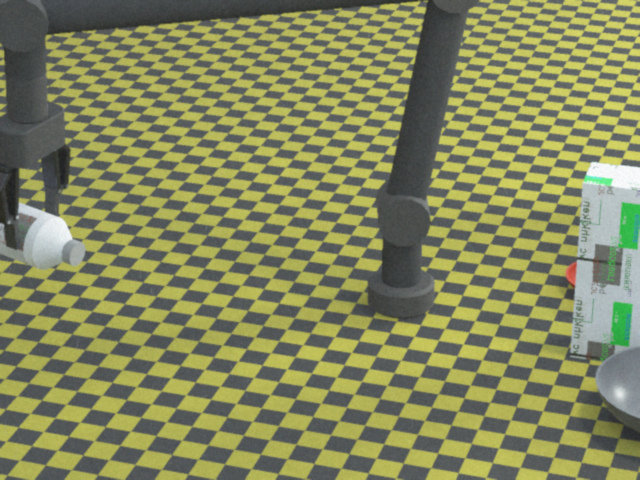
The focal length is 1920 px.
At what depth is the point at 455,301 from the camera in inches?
94.62

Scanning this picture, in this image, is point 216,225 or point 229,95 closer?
point 216,225

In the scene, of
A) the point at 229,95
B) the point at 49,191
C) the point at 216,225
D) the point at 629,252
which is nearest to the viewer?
the point at 629,252

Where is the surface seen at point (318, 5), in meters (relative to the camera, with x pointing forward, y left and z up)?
(2.192, 0.002, 0.268)

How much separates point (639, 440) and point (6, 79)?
32.76 inches

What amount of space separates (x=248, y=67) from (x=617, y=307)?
1.07 metres

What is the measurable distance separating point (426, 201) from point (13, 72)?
0.52 meters

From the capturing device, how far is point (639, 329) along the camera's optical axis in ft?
7.34

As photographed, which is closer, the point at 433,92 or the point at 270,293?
the point at 433,92

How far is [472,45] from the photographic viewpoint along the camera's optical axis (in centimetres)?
322.0

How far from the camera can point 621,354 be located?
2.19 metres

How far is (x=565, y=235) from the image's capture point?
2573mm

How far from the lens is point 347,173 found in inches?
108.28

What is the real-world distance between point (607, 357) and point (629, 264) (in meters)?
0.13

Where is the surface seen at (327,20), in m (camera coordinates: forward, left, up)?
(3.327, -0.013, 0.381)

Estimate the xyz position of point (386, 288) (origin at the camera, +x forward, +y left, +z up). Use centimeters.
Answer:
(235.9, -8.2, -6.0)

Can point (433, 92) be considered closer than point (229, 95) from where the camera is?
Yes

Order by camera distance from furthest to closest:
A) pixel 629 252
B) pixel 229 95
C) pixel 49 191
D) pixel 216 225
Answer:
pixel 229 95 > pixel 216 225 > pixel 49 191 > pixel 629 252

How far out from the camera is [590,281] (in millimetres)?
2228

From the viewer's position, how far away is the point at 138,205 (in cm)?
265.1

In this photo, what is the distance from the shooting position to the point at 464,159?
2.80 m

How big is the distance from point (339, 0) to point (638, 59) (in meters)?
1.10

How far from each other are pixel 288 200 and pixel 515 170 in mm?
342
